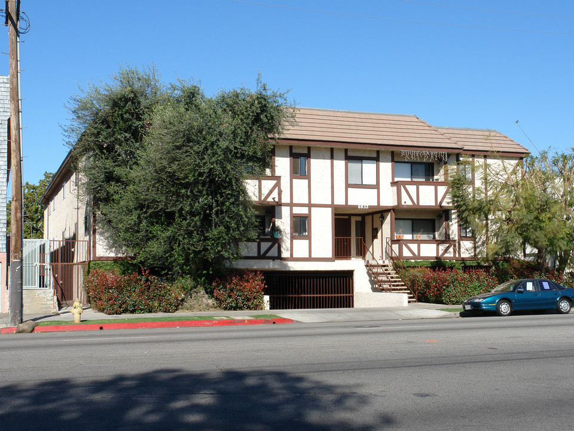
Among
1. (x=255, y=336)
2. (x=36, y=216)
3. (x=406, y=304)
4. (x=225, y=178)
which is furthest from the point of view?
(x=36, y=216)

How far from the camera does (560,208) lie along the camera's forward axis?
1022 inches

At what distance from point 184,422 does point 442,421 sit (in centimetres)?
277

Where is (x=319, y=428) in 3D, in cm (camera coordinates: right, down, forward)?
(34, 220, 614)

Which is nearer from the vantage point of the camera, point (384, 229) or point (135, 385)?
point (135, 385)

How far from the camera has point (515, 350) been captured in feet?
37.6

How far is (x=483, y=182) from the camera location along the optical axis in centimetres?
2827

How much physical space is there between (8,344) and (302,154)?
56.7ft

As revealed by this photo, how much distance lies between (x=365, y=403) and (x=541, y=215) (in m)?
21.2

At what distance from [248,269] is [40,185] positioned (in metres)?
36.7

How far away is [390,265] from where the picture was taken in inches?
1132

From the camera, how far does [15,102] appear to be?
60.6 feet

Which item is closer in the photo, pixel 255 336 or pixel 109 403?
pixel 109 403

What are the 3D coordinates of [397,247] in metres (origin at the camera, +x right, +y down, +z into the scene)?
(5.32, 1.53, 28.52)

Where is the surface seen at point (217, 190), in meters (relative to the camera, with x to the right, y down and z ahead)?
(-2.48, -0.89, 21.36)

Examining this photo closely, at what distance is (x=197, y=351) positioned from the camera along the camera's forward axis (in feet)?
37.5

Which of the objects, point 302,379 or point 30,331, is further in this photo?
point 30,331

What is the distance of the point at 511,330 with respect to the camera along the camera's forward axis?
586 inches

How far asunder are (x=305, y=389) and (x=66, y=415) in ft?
9.86

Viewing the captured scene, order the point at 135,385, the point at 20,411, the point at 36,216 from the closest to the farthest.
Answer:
the point at 20,411
the point at 135,385
the point at 36,216

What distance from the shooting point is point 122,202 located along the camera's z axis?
21.6m

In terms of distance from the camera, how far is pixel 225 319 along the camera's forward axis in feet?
63.5

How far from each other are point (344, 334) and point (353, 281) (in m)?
14.4
